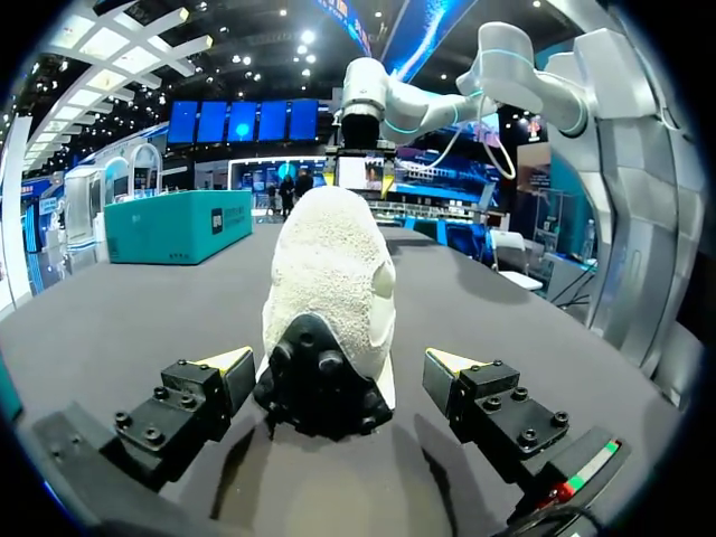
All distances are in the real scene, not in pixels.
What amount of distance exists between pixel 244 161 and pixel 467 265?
536.0 cm

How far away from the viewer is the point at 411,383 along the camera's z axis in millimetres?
155

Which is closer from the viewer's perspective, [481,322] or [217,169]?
[481,322]

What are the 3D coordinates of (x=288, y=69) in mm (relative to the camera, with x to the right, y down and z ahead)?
(-1261, -4026, 3438)

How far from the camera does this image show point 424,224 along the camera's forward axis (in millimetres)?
2359

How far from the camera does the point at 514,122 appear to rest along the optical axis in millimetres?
3067

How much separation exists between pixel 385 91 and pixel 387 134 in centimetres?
14.6

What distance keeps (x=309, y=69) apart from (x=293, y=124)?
4.375ft

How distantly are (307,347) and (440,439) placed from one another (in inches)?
3.86

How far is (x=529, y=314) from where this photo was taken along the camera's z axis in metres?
0.251

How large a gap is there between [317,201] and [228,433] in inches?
5.31

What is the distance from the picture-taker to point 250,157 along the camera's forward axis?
4532 mm

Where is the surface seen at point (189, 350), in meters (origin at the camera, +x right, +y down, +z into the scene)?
(-0.139, 0.072, 0.162)

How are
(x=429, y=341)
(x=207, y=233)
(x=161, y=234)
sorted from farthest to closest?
(x=207, y=233) > (x=161, y=234) > (x=429, y=341)

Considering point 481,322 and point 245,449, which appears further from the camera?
point 481,322

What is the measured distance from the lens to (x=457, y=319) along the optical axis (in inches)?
9.85

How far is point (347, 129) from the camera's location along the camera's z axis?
373 mm

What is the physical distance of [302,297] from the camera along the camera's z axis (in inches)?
3.72

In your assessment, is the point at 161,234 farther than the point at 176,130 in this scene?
No

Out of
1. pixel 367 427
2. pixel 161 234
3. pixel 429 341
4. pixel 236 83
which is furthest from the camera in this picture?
pixel 236 83

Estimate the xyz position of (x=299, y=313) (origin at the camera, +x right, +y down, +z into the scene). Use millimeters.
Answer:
(-21, 19, 93)

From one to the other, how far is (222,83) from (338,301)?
234.00 inches

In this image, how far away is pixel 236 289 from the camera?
299mm
